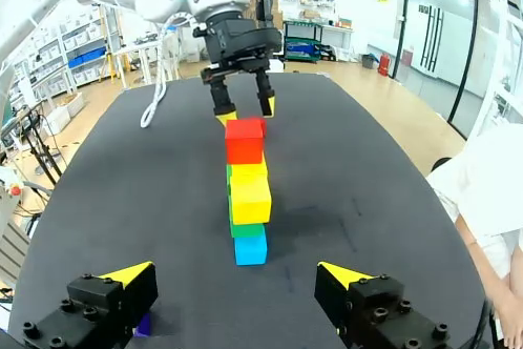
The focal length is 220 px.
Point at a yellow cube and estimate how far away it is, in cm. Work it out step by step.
Position in the image: (250, 190)
Edge pixels: (250, 177), (250, 223)
Apparent size = 223 - 177 = 46 px
Actual size: about 3.8 cm
Depth = focal length * actual size / apparent size = 220 * 3.8 / 46 = 18.2 cm
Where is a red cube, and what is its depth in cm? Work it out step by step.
Position in the image: (243, 132)
Edge pixels: (243, 119), (245, 163)
Apparent size = sqrt((245 - 243)^2 + (163 - 119)^2) = 44 px
Actual size: about 3.9 cm
Depth = focal length * actual size / apparent size = 220 * 3.9 / 44 = 19.5 cm
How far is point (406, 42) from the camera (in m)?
2.57
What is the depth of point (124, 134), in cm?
41.0
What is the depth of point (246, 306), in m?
0.19
